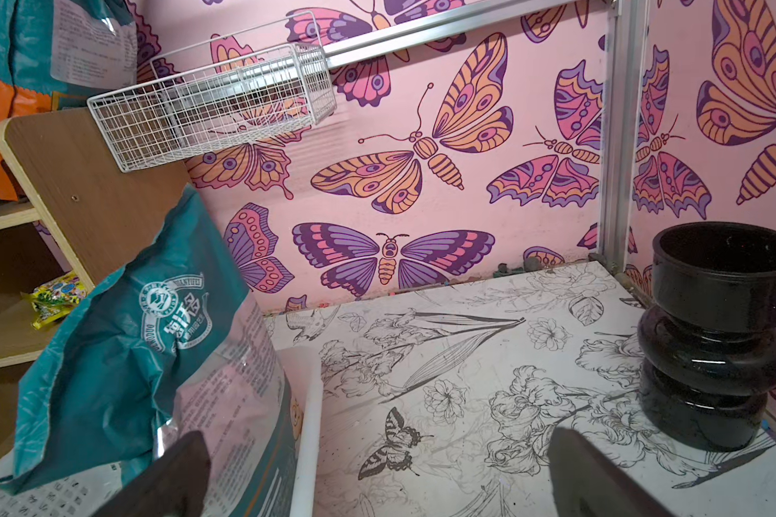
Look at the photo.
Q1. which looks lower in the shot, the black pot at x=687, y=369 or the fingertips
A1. the fingertips

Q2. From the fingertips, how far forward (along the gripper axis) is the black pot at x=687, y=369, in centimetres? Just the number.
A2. 17.2

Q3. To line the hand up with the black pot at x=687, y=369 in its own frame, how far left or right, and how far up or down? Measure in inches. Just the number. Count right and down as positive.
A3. 10.5, 5.3

